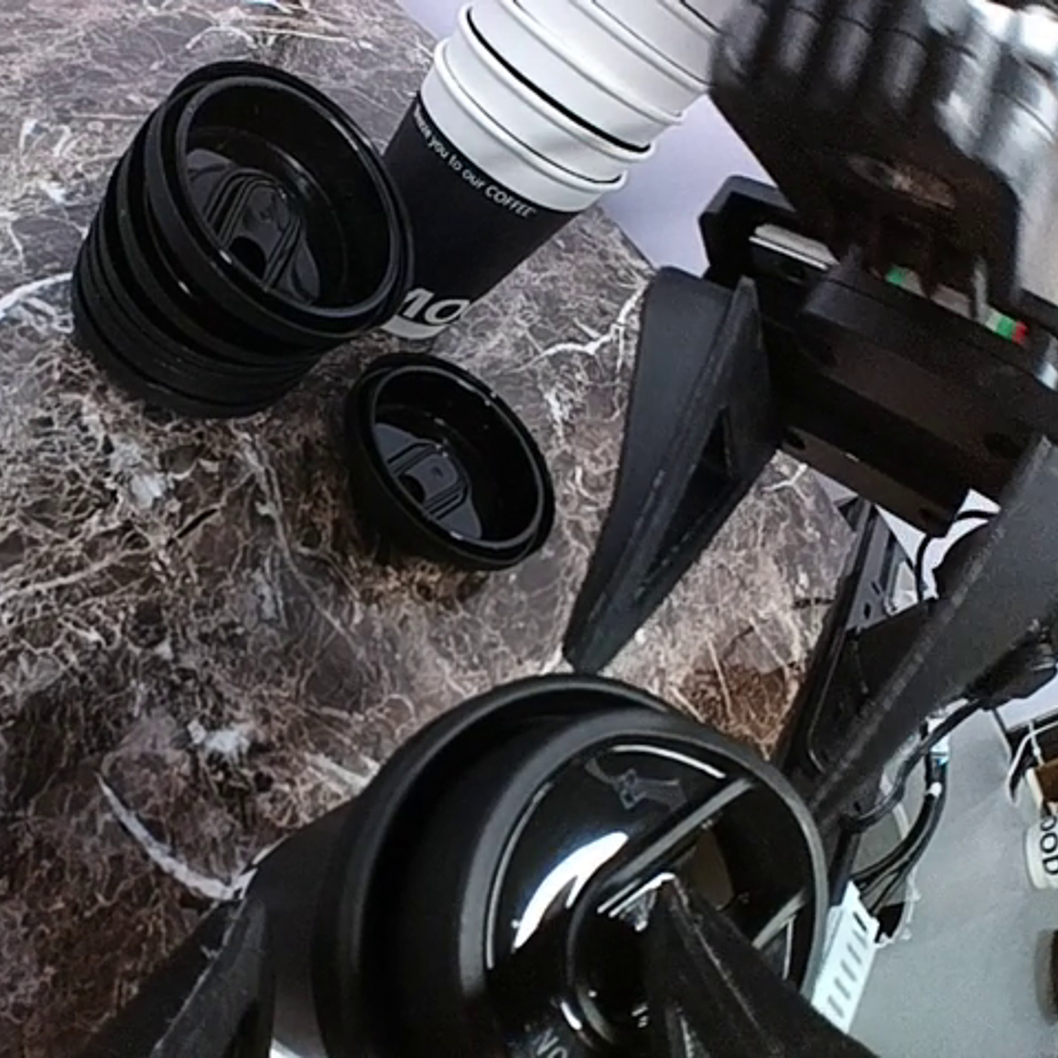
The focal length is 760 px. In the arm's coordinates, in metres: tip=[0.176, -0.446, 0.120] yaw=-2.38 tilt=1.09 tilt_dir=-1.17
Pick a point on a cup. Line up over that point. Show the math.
Cup: pixel (488, 199)
Going straight down, the gripper lands at: (460, 933)
Offset right in the image: about 0.034 m
Offset up in the image: about 0.226 m
Image right, in the arm's axes = (cos(yaw), sin(yaw)) = (cos(-2.38), sin(-2.38)) = (-0.724, -0.690)
Image up, in the arm's axes = (-sin(yaw), cos(yaw)) = (0.690, -0.724)
Move = offset right * image right + offset up * image up = 0.034 * (-0.724, -0.690) + 0.226 * (0.690, -0.724) = (0.131, -0.187) m
Target = tip + move = (0.176, -0.446) + (0.131, -0.187) = (0.307, -0.633) m
Distance to move = sqrt(0.131^2 + (-0.187)^2) = 0.228 m
Lined up before moving (within 0.02 m)? 0.228 >= 0.02, so no
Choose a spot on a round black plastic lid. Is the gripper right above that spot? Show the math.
Round black plastic lid: pixel (448, 468)
Going straight down, the gripper lands at: (460, 933)
Offset right in the image: about 0.067 m
Offset up in the image: about 0.171 m
Image right, in the arm's axes = (cos(yaw), sin(yaw)) = (cos(-2.38), sin(-2.38)) = (-0.724, -0.690)
Image up, in the arm's axes = (-sin(yaw), cos(yaw)) = (0.690, -0.724)
Move = offset right * image right + offset up * image up = 0.067 * (-0.724, -0.690) + 0.171 * (0.690, -0.724) = (0.069, -0.170) m
Target = tip + move = (0.176, -0.446) + (0.069, -0.170) = (0.245, -0.616) m
Distance to move = sqrt(0.069^2 + (-0.170)^2) = 0.183 m
Lined up (within 0.02 m)? 0.183 >= 0.02, so no
